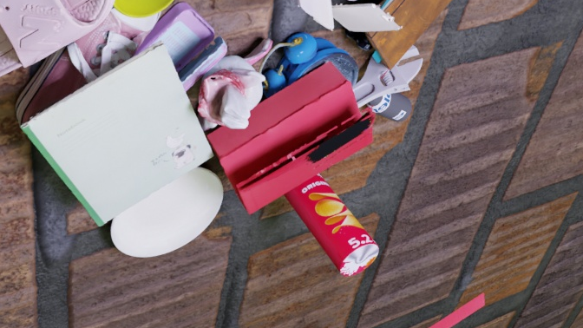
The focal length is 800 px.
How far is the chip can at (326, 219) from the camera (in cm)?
122.3
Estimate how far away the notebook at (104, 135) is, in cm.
96.8
